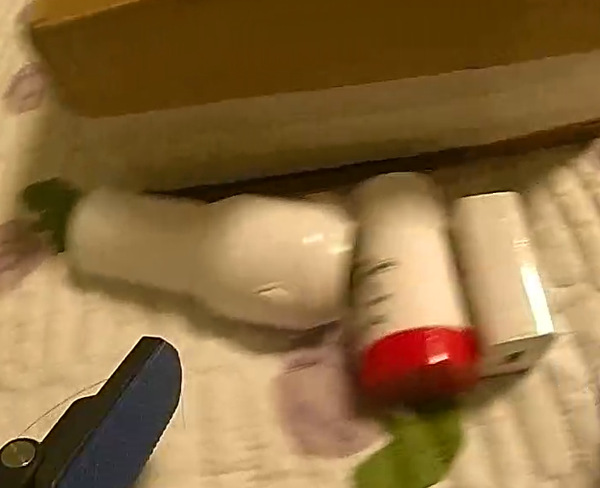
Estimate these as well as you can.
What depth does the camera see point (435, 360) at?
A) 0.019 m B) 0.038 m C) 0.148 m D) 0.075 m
C
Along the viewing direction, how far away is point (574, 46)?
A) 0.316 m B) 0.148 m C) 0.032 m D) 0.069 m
B
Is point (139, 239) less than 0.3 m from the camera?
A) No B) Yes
B
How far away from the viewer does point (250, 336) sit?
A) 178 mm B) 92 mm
A
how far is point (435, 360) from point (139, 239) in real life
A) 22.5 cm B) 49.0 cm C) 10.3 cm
C
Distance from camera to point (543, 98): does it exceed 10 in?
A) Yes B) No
B
